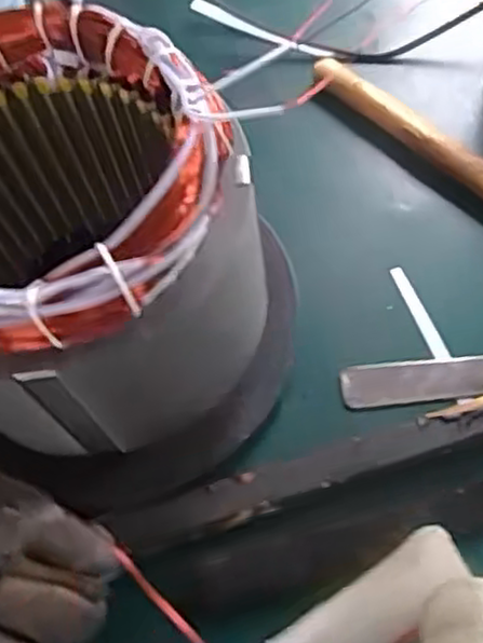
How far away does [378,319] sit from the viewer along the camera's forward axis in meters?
0.427

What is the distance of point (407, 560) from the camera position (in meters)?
0.352

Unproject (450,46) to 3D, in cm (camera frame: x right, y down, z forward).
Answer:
(15.2, -20.0, 50.9)

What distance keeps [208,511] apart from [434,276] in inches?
7.22

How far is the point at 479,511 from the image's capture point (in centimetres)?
37.1

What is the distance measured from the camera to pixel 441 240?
0.444 meters

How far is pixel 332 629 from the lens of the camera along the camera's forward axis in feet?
1.145

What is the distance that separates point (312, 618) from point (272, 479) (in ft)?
0.213

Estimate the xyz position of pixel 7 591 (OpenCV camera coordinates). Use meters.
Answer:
(-0.090, 0.105, 0.326)

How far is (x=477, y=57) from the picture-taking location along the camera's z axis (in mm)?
501

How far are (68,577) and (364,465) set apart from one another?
147mm

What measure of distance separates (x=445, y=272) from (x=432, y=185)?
0.200 ft

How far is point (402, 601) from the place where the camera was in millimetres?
344

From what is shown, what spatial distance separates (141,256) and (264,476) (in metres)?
0.166

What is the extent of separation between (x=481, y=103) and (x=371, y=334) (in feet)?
0.635

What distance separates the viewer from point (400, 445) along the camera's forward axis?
38.5cm

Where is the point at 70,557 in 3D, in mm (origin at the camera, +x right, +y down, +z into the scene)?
(-68, 97, 337)

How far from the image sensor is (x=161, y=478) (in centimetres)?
39.8
